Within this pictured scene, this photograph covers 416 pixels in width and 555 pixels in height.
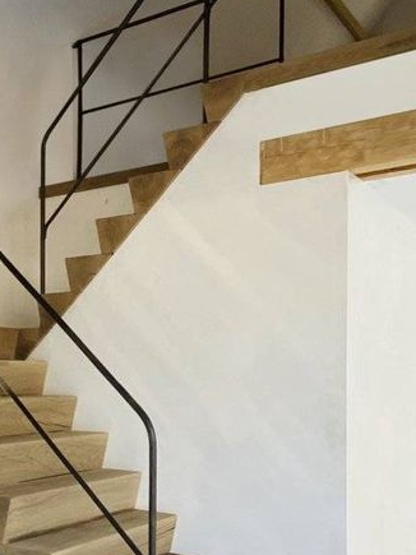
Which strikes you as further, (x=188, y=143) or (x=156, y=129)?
(x=156, y=129)

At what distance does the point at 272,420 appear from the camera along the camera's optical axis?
266 cm

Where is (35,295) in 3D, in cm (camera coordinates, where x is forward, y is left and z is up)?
(237, 60, -7)

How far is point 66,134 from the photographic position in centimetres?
451

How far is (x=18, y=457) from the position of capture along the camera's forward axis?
262 cm

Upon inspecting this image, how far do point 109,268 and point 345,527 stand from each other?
1594mm

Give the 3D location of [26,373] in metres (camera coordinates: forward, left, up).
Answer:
(3.29, 0.89, -0.47)

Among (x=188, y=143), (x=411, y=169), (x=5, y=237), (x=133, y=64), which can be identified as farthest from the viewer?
(x=133, y=64)

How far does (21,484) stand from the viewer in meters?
2.60

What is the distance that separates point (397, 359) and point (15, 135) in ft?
8.42

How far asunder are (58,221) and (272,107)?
1.91 m

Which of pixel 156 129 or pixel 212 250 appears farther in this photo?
pixel 156 129

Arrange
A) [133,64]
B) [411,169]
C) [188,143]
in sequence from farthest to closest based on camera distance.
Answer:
[133,64] > [188,143] > [411,169]

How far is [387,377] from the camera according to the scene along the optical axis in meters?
2.96

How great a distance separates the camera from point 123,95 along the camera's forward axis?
204 inches

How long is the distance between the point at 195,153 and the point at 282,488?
146 cm

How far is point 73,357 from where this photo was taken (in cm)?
332

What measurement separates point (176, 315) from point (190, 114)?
3.51m

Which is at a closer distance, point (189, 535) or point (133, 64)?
point (189, 535)

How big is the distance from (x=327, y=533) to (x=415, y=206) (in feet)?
4.88

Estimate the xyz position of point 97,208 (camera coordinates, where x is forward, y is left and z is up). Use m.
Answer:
(4.22, 0.67, 0.40)

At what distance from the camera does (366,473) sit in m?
2.64

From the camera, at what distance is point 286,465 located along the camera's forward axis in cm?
260
